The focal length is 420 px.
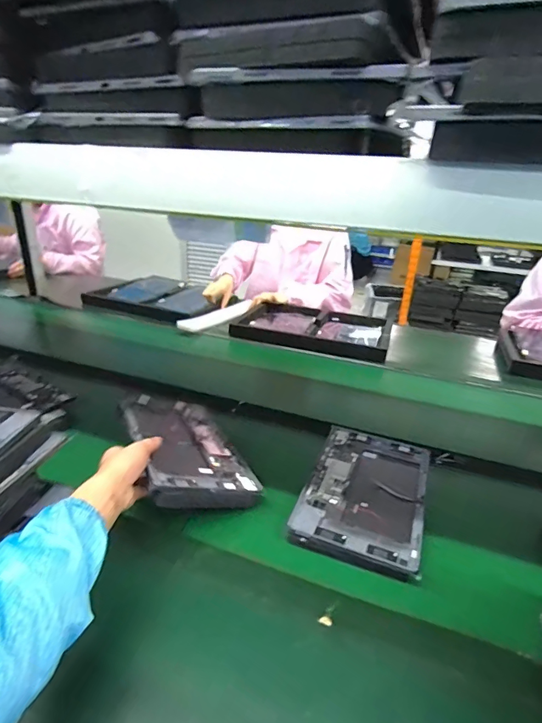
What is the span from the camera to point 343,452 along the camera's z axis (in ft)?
2.23

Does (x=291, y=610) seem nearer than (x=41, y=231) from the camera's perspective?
Yes

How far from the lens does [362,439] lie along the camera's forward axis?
0.72 m

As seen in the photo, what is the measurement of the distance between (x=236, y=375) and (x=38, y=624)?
0.91 meters

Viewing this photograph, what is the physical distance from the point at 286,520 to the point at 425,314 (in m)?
2.51

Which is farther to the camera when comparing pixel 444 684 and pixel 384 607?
pixel 384 607

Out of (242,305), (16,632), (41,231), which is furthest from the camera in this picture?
(41,231)

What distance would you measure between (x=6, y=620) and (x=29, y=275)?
166.8cm

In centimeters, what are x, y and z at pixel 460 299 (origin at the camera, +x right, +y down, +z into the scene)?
(121.8, -40.0, 267.0)

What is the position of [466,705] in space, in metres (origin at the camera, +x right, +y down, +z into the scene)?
(0.175, 0.308, 0.373)

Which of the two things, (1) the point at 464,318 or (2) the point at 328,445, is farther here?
(1) the point at 464,318

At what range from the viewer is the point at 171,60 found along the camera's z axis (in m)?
0.33

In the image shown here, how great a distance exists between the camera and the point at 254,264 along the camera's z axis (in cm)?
161.8

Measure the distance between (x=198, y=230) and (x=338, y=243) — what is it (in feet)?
1.80

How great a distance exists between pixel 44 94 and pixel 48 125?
0.094 feet

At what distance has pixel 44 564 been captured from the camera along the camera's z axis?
345 millimetres

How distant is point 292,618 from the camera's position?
1.490 ft

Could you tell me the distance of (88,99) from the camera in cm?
36.0

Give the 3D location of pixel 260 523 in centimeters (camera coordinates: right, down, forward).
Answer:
(-1.3, 21.3, 54.5)

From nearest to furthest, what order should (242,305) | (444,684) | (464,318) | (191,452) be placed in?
1. (444,684)
2. (191,452)
3. (242,305)
4. (464,318)

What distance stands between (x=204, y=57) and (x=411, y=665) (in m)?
0.56

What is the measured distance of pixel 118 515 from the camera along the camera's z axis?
0.46 m

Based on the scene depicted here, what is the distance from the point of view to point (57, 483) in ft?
1.73
